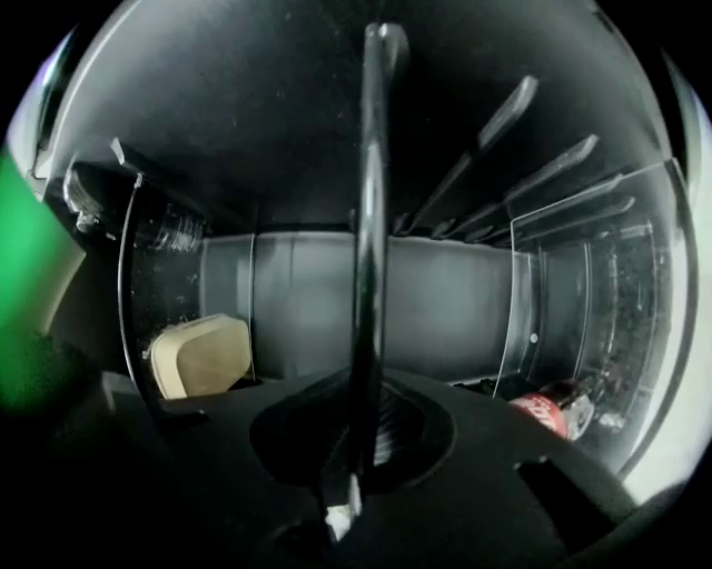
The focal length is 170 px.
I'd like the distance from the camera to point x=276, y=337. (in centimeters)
approximately 29.9 cm

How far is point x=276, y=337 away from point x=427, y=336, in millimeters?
approximately 294 mm

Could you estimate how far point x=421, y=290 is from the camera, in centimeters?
approximately 30.3 cm

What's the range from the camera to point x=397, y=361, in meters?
approximately 0.306 m

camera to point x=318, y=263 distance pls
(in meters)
approximately 0.298 m

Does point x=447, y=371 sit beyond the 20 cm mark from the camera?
yes

